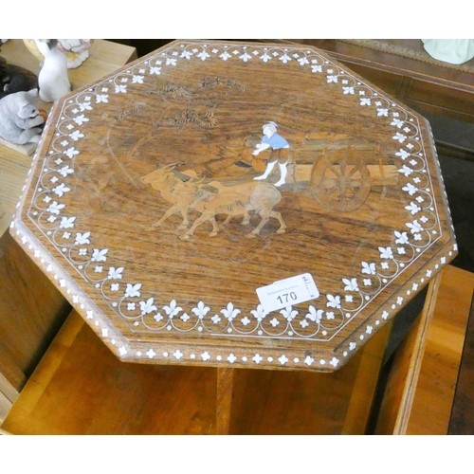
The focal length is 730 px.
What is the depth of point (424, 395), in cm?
81.7
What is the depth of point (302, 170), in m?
0.838
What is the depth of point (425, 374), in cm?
83.2
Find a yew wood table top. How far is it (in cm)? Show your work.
Position in the image: (234, 208)
Opposite edges: (22, 196), (446, 215)
Apparent span = √((446 − 22)² + (215 − 196)²) = 424 px
Actual span ≈ 46.8 cm
Depth = focal length × actual span / apparent span = 730 × 46.8 / 424 = 80.6 cm
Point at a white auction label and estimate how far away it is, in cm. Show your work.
Position in the image: (287, 292)
Opposite edges: (260, 300), (315, 284)
Apparent span = √((315 − 260)² + (300 − 284)²) = 57 px
Actual span ≈ 5.9 cm
Depth = focal length × actual span / apparent span = 730 × 5.9 / 57 = 75.6 cm
